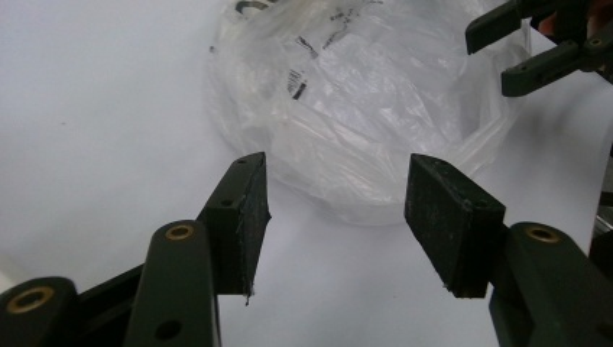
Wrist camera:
the spot at pixel (216,168) camera distance:
8.0 inches
the spot at pixel (545,193) range from camera:
10.7 inches
the spot at pixel (589,123) vs the spot at pixel (580,57) farther:
the spot at pixel (589,123)
